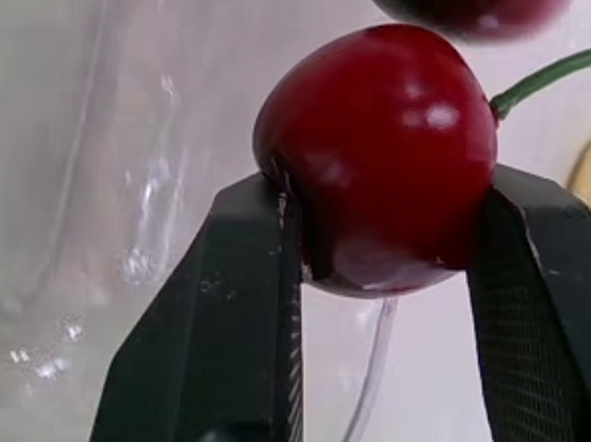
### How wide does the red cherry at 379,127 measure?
2.5 cm.

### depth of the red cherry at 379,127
8.7 cm.

